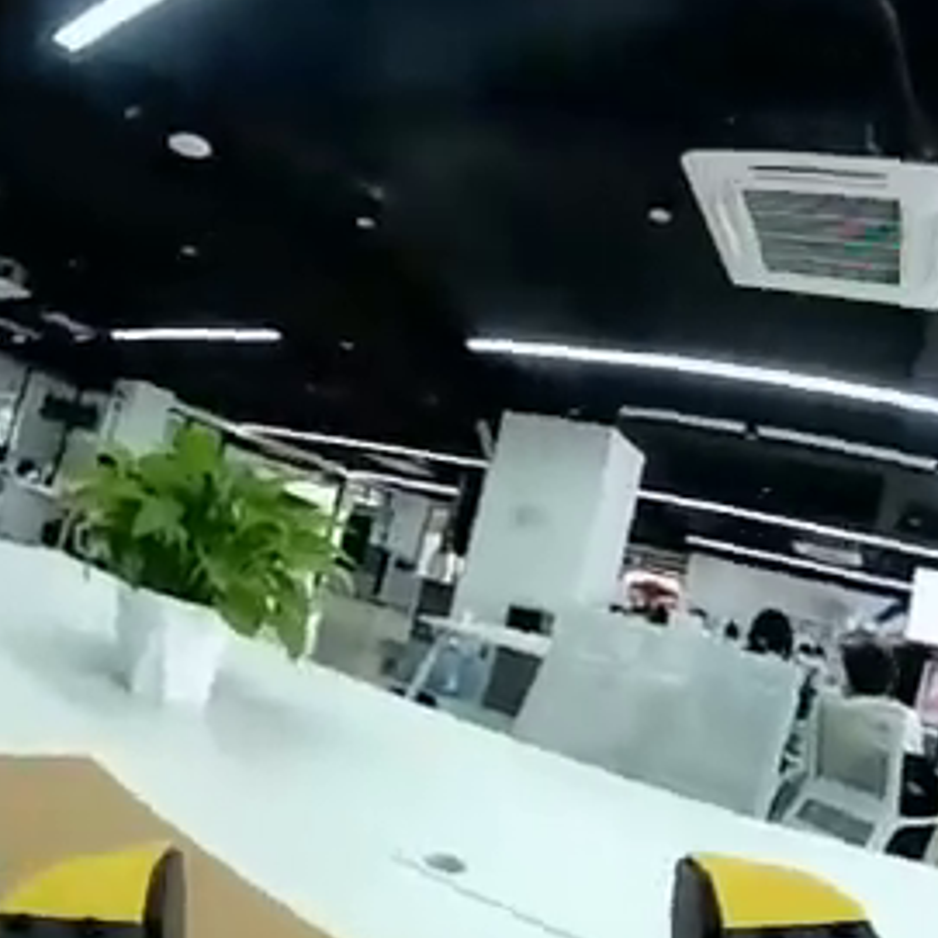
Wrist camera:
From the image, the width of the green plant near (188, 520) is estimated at 17.4 cm.
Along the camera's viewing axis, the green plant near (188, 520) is 81.7 cm out.
